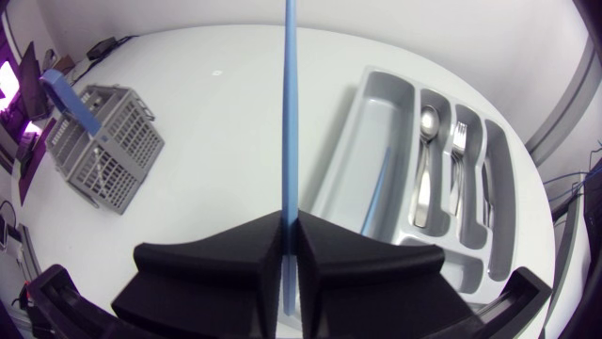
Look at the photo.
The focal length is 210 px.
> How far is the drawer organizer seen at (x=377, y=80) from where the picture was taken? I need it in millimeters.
304 mm
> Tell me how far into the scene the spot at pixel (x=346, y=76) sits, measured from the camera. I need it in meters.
0.376 m
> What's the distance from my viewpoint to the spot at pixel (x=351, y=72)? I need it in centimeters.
38.4 cm
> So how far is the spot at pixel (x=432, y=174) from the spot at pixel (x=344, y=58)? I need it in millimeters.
298 mm
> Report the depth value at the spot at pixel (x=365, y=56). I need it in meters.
0.422 m
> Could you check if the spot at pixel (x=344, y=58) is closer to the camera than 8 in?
nope
